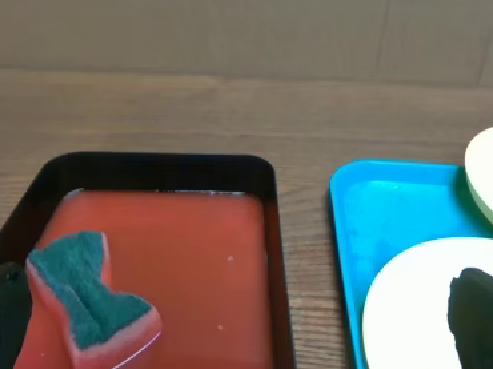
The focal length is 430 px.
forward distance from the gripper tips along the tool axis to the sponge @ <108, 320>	3.9 in
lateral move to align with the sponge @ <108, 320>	left by 2.9 in
